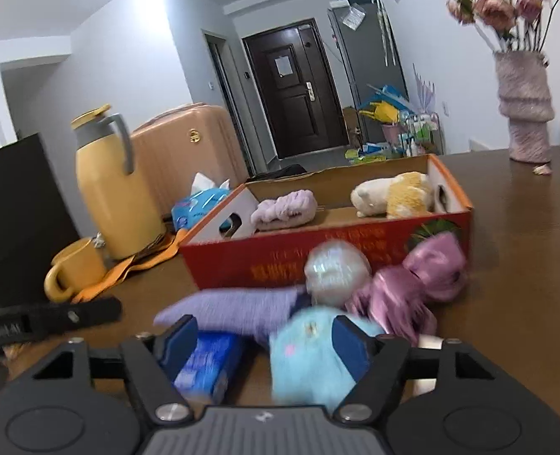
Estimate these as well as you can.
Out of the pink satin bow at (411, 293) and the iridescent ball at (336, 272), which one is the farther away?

the iridescent ball

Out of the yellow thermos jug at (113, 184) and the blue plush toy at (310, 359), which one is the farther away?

the yellow thermos jug

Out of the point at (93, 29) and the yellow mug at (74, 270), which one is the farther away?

the point at (93, 29)

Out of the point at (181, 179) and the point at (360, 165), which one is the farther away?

the point at (181, 179)

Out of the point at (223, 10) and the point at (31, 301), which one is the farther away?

the point at (223, 10)

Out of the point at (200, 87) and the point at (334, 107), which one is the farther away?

the point at (334, 107)

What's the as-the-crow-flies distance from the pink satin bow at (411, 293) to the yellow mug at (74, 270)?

53.5 centimetres

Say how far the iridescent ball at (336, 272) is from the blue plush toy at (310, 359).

8.6 centimetres

